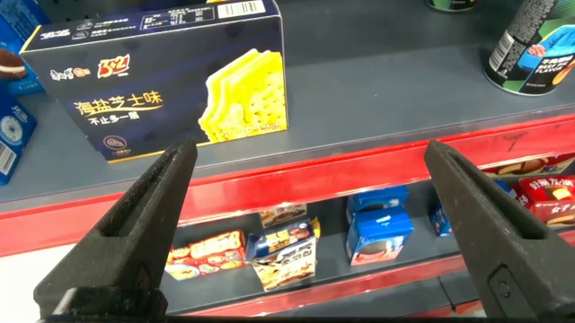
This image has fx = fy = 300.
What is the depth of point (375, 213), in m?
0.531
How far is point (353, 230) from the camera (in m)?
0.549
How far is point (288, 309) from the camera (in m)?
0.629
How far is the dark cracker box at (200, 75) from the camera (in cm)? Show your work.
Real size: about 16.4 cm
Edge pixels: (54, 98), (284, 62)
Size in the image = sqrt((284 - 54)^2 + (98 - 62)^2) = 233 px
Distance = focal length * real size / size in the image = 300 * 16.4 / 233 = 21.1 cm
